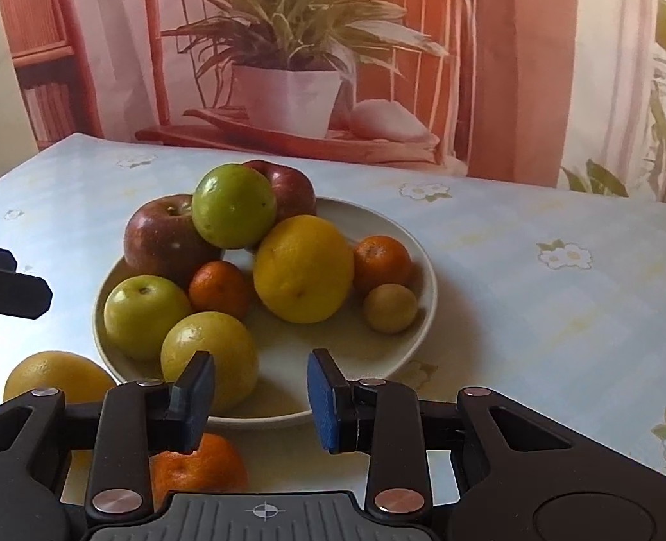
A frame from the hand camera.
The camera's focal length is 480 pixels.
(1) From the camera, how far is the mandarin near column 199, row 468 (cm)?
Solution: From where the picture was taken, the mandarin near column 199, row 468 is about 17.1 cm away.
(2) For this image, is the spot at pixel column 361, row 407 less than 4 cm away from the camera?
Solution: Nope
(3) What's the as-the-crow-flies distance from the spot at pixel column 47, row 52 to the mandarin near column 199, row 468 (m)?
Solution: Between the spot at pixel column 47, row 52 and the mandarin near column 199, row 468, the distance is 0.716 m.
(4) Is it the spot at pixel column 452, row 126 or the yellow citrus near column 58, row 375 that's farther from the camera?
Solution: From the camera's viewpoint, the farther of the spot at pixel column 452, row 126 and the yellow citrus near column 58, row 375 is the spot at pixel column 452, row 126.
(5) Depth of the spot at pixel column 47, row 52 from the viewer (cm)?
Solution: The distance between the lens and the spot at pixel column 47, row 52 is 60.1 cm.
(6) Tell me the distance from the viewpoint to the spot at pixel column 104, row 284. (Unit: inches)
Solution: The spot at pixel column 104, row 284 lies at roughly 10.6 in from the camera.
